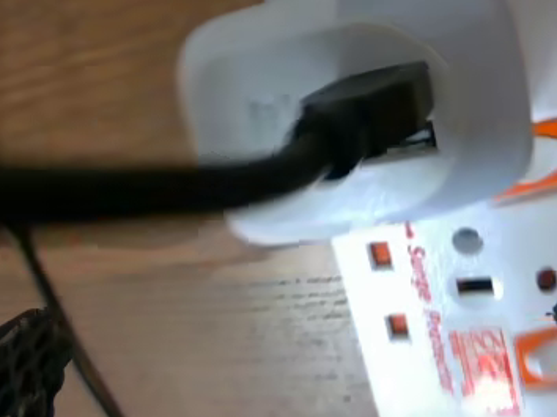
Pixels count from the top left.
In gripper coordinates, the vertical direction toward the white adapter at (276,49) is up.
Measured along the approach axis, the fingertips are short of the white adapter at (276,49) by 2cm.
